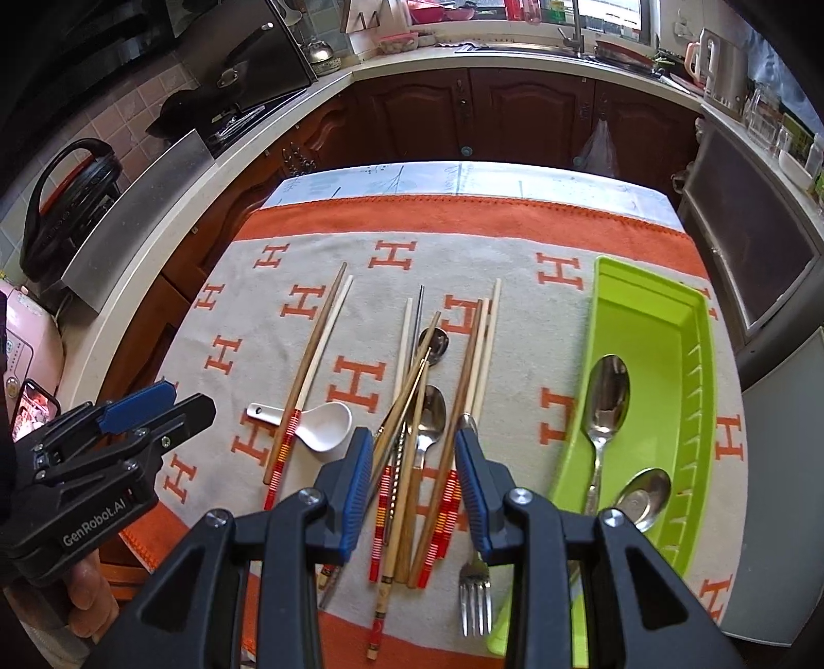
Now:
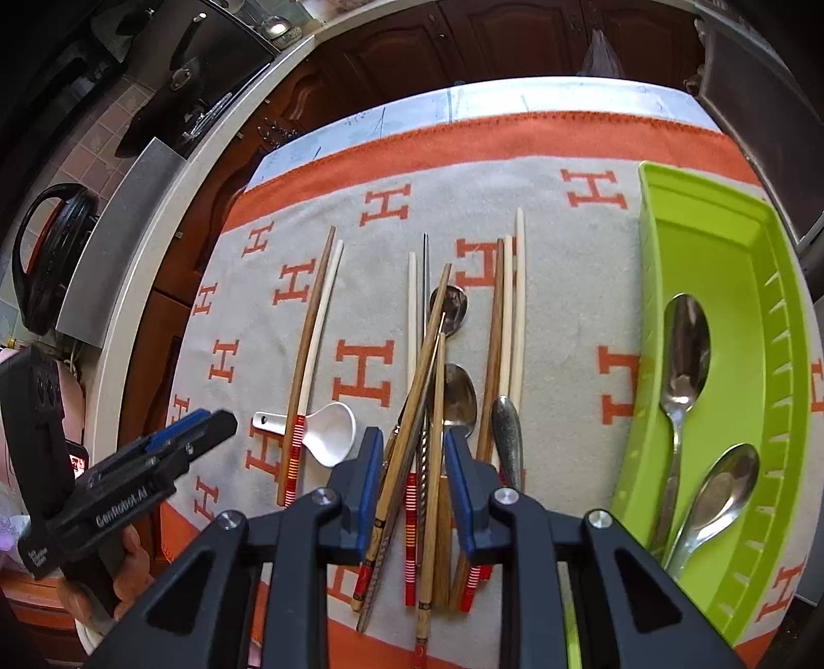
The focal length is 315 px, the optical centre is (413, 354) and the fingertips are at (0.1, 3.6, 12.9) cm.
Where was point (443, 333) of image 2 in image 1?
[427, 362]
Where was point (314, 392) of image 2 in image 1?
[311, 393]
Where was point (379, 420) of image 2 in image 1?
[367, 422]
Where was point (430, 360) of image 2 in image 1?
[414, 381]
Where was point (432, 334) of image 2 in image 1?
[418, 362]
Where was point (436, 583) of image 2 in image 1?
[399, 560]
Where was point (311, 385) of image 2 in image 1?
[309, 387]
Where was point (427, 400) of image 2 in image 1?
[408, 410]
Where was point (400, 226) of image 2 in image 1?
[403, 274]
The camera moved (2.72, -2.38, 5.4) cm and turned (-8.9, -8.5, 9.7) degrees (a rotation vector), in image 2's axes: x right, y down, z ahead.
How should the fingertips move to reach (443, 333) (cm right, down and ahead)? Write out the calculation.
In image 1: (427, 362)
Lens distortion: small
Without the rotation = (427, 362) rotated by (8.9, 8.5, -9.7) degrees = (472, 306)
Shift in x = 472 − 443 = 29 px
Pixels from centre = 472 − 413 = 59 px
Depth = (focal length × move right − pixels from centre × move ahead) / shift = (315 × 2.72 − 59 × 5.4) / 29 = (856.8 − 318.6) / 29 = 538.2 / 29 = 18.6 cm
Right of the camera = (x − centre x) × depth / focal length = (443 − 413) × 18.6 / 315 = 1.8 cm
Down from the camera = (y − centre y) × depth / focal length = (333 − 354) × 18.6 / 315 = -1.2 cm
Offset = (right, down, depth) − fingertips = (1.8, -1.2, 18.6) − (0.1, 3.6, 12.9) = (1.7, -4.8, 5.7) cm
Would the fingertips close on that exact spot? no
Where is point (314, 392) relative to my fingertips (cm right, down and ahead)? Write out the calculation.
In image 1: (311, 393)
Lens distortion: small
Without the rotation = (311, 393) rotated by (8.9, 8.5, -9.7) degrees = (365, 356)
Shift in x = 365 − 314 = 51 px
Pixels from centre = 365 − 413 = -48 px
Depth = (focal length × move right − pixels from centre × move ahead) / shift = (315 × 2.72 − (-48) × 5.4) / 51 = (856.8 − (-259.2)) / 51 = 1116 / 51 = 21.9 cm
Right of the camera ≈ -7.2 cm
Down from the camera ≈ 2.7 cm
Offset = (right, down, depth) − fingertips = (-7.2, 2.7, 21.9) − (0.1, 3.6, 12.9) = (-7.3, -0.9, 9.0) cm
Would the fingertips close on that exact spot? no
